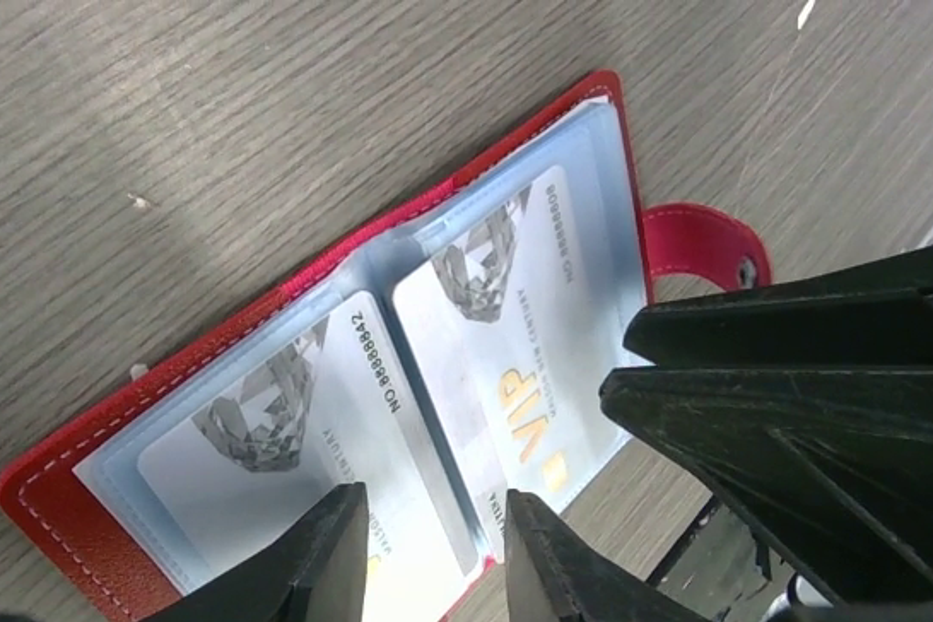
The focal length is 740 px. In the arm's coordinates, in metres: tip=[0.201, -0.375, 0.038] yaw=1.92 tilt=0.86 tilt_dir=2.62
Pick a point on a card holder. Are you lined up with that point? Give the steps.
Card holder: pixel (327, 325)
Spot straight below the gripper: (379, 476)
Offset right in the picture: about -0.012 m
Offset up in the picture: about 0.036 m
Picture right, in the arm's axes = (cos(yaw), sin(yaw)) = (cos(1.92), sin(1.92)) = (-0.342, 0.940)
Picture up, in the arm's axes = (-sin(yaw), cos(yaw)) = (-0.940, -0.342)
Move = offset right * picture right + offset up * picture up = -0.012 * (-0.342, 0.940) + 0.036 * (-0.940, -0.342) = (-0.030, -0.024) m
Target = tip + move = (0.201, -0.375) + (-0.030, -0.024) = (0.171, -0.399) m
Distance to move = sqrt((-0.030)^2 + (-0.024)^2) = 0.038 m
Lined up (within 0.02 m)? 0.038 >= 0.02, so no
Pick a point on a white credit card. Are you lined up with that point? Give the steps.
White credit card: pixel (508, 325)
Spot straight below the gripper: (379, 476)
Offset right in the picture: about 0.034 m
Offset up in the picture: about 0.029 m
Picture right, in the arm's axes = (cos(yaw), sin(yaw)) = (cos(1.92), sin(1.92)) = (-0.342, 0.940)
Picture up, in the arm's axes = (-sin(yaw), cos(yaw)) = (-0.940, -0.342)
Move = offset right * picture right + offset up * picture up = 0.034 * (-0.342, 0.940) + 0.029 * (-0.940, -0.342) = (-0.039, 0.022) m
Target = tip + move = (0.201, -0.375) + (-0.039, 0.022) = (0.162, -0.353) m
Distance to move = sqrt((-0.039)^2 + 0.022^2) = 0.045 m
Lined up (within 0.02 m)? 0.045 >= 0.02, so no
